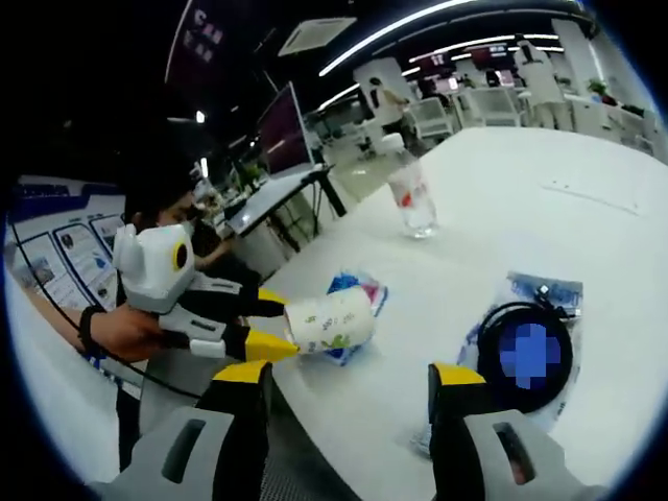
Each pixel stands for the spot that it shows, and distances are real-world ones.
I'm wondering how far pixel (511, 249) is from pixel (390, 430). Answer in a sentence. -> It comes to 277 millimeters.
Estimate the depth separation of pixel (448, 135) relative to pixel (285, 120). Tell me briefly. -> Just about 1788 millimeters.
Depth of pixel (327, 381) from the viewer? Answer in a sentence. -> It's roughly 242 millimeters from the lens.
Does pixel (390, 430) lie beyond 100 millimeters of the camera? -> yes
